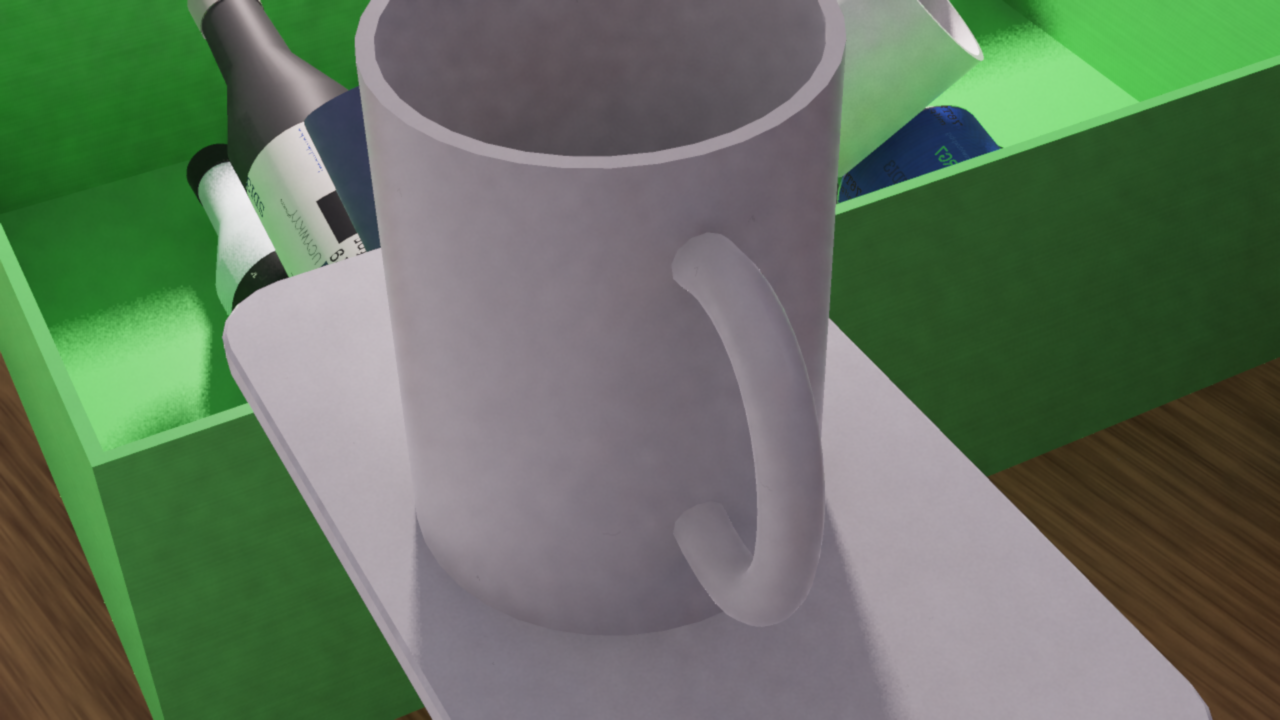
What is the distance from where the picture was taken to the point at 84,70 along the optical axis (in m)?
0.934

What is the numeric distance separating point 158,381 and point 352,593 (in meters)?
0.241

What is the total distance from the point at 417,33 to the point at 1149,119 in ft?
1.520

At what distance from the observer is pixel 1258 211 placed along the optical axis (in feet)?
2.584

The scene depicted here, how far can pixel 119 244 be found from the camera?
93.8cm

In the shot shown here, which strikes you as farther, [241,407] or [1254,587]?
[1254,587]

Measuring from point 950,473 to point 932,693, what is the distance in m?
0.055

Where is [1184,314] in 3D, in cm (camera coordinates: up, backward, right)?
(2.0, -80.6, 23.3)

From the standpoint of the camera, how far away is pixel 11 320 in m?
0.714

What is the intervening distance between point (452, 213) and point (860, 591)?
4.36 inches

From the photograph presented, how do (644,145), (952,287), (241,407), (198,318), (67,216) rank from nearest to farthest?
(644,145), (241,407), (952,287), (198,318), (67,216)

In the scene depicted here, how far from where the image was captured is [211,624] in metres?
0.637

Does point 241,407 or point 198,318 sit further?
point 198,318

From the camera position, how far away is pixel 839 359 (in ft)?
1.284

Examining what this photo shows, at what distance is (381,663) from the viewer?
69.0 centimetres

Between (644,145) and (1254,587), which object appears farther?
(1254,587)

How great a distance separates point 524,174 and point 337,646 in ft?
1.418

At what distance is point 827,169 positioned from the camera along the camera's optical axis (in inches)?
11.75

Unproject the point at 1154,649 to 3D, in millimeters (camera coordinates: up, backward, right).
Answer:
(-51, -331, 90)

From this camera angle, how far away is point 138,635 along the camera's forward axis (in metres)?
0.633

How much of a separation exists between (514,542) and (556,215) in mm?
73

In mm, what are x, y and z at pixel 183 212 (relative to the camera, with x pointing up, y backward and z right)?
(75, -957, -232)

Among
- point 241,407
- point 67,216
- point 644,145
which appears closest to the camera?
point 644,145
